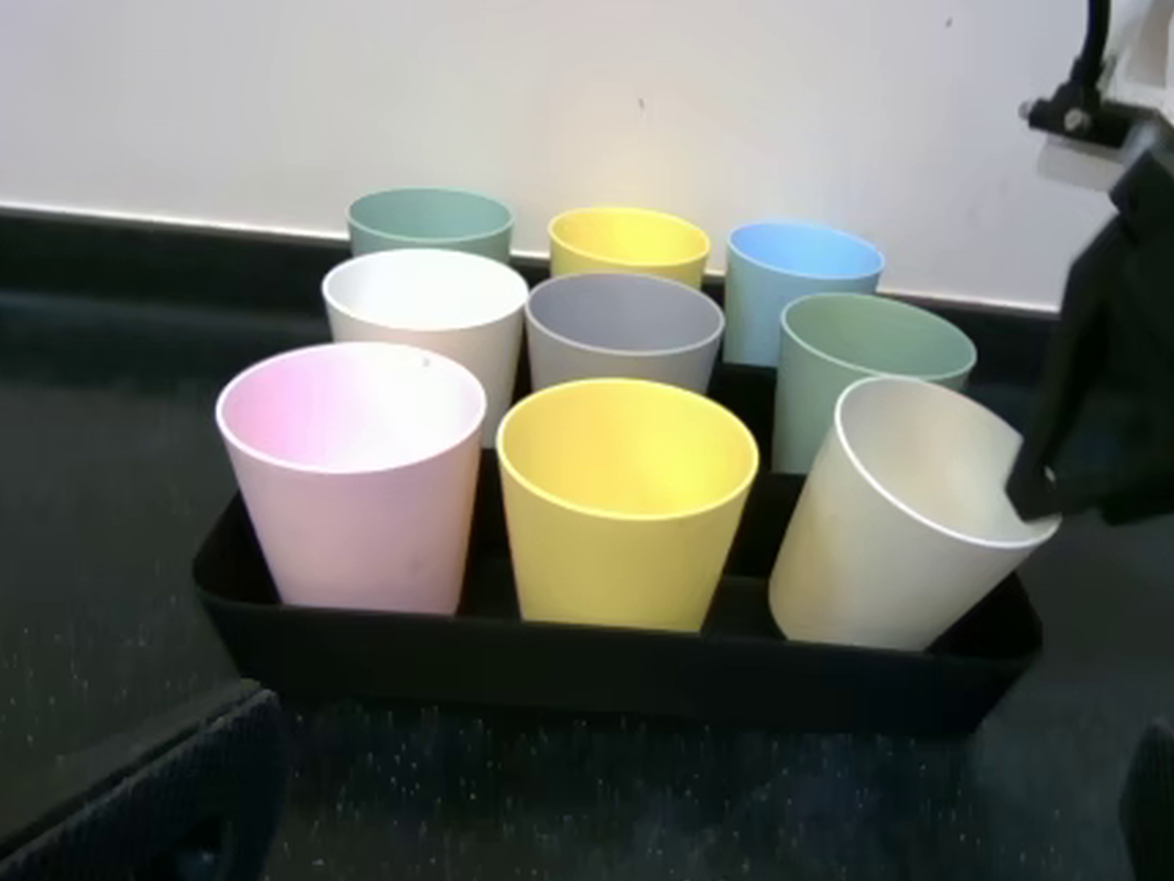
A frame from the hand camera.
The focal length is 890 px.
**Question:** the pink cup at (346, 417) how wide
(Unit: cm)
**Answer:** 6.4 centimeters

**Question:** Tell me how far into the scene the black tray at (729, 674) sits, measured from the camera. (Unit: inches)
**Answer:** 10.3 inches

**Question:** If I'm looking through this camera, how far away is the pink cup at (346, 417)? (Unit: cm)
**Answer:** 28.3 centimeters

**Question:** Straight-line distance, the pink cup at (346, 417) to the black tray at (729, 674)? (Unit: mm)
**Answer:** 145 millimeters

